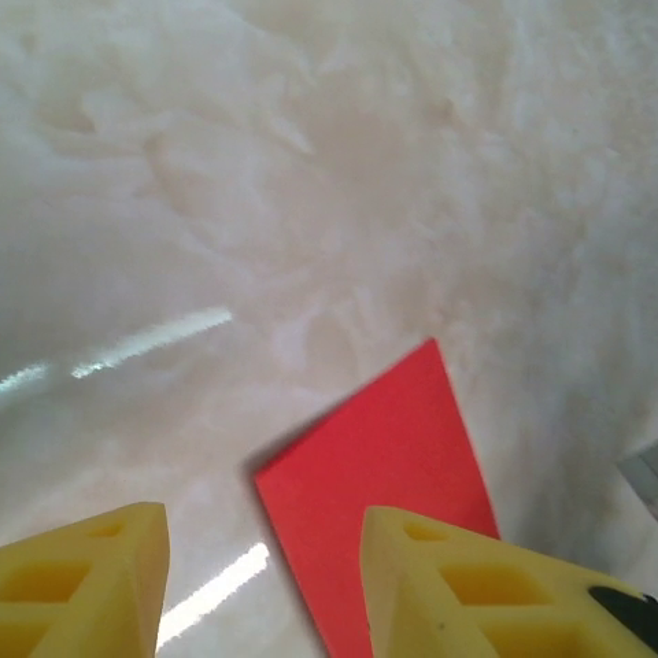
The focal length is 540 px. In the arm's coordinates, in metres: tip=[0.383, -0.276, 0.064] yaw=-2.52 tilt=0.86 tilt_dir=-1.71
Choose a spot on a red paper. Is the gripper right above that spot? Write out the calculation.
Red paper: at (394, 446)
Where the gripper would land: (145, 493)
Gap right in the image ≈ 0.090 m
Gap up in the image ≈ 0.008 m
Image right, in the arm's axes = (cos(yaw), sin(yaw)) = (cos(-2.52), sin(-2.52)) = (-0.813, -0.582)
Image up, in the arm's axes = (-sin(yaw), cos(yaw)) = (0.582, -0.813)
Move = gap right × image right + gap up × image up = 0.090 × (-0.813, -0.582) + 0.008 × (0.582, -0.813) = (-0.069, -0.059) m
New position = tip + move = (0.383, -0.276) + (-0.069, -0.059) = (0.314, -0.335) m
Length of the move = √((-0.069)² + (-0.059)²) = 0.091 m
Lined up (within 0.02 m)? 0.091 ≥ 0.02, so no
